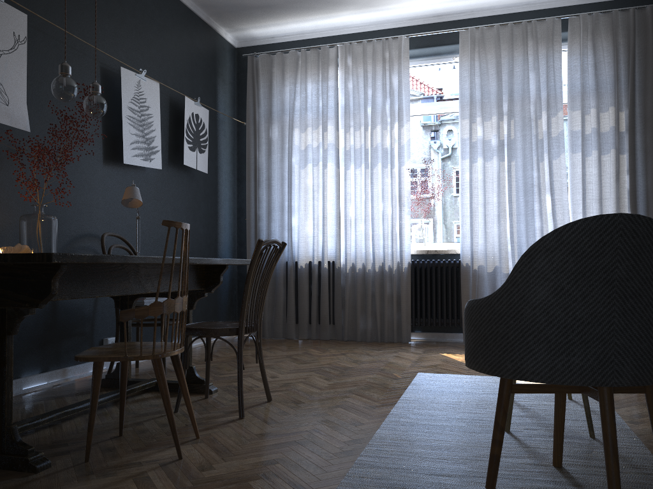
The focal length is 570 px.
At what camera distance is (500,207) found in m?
4.83

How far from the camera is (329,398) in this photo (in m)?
2.92

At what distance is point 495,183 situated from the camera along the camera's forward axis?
4.89 m

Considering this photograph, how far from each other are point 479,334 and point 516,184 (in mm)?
3413

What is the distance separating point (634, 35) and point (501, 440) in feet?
13.7

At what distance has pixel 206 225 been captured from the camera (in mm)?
5159

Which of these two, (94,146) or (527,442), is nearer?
(527,442)

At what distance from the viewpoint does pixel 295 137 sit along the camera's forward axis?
5455 mm

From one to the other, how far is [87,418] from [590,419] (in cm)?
215

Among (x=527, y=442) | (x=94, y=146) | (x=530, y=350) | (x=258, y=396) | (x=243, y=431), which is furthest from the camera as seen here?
(x=94, y=146)

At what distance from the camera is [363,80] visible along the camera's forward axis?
5207mm

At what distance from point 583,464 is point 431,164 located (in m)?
3.40

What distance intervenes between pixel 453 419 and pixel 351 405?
52 centimetres

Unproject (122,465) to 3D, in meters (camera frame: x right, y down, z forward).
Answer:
(-0.70, 0.73, 1.94)

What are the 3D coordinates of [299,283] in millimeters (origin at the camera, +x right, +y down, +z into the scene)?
(-257, 280, 5358)

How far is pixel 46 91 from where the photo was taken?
3326 mm

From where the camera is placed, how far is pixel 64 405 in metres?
2.79

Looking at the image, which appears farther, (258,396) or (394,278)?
(394,278)

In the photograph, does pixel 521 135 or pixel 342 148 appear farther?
pixel 342 148

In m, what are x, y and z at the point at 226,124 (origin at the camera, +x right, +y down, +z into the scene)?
(-0.99, -1.27, 5.57)

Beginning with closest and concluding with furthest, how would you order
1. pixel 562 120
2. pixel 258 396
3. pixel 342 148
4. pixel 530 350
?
pixel 530 350 → pixel 258 396 → pixel 562 120 → pixel 342 148

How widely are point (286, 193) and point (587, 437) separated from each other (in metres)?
3.78

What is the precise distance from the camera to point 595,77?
466cm
